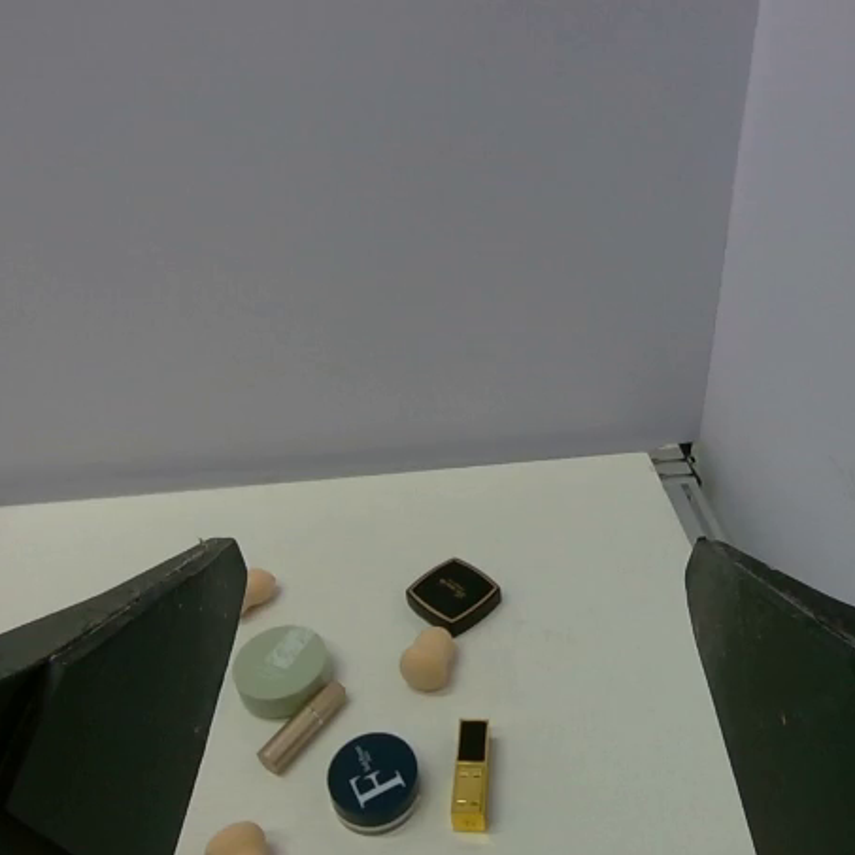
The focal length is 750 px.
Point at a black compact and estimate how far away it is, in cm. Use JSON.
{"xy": [452, 595], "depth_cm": 65.8}
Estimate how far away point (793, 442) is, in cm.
63.5
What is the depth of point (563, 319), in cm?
78.8
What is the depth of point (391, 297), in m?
0.762
